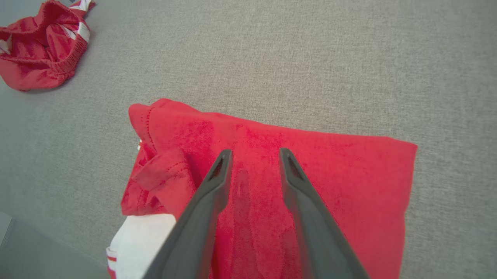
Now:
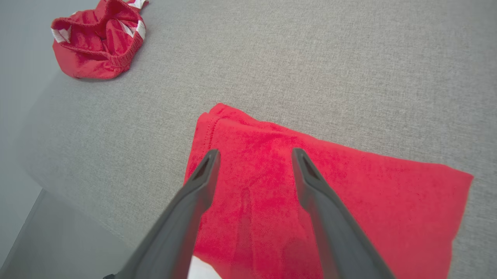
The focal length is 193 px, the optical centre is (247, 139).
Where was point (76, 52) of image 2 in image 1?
[17, 63]
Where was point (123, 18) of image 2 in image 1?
[65, 22]
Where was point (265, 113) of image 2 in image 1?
[211, 104]
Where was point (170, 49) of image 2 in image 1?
[114, 49]
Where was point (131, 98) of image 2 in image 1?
[77, 105]
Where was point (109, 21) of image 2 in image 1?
[49, 27]
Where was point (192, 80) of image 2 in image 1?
[136, 78]
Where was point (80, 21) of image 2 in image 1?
[18, 30]
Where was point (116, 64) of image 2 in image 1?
[58, 71]
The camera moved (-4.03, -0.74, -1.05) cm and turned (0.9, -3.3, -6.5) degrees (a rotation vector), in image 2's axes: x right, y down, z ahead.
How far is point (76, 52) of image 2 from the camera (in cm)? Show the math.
In image 1: (17, 63)
Lens distortion: too large to triangulate
Depth ≈ 30.8 cm
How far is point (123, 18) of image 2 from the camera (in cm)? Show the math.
In image 1: (65, 22)
Lens distortion: too large to triangulate
Depth ≈ 31.7 cm
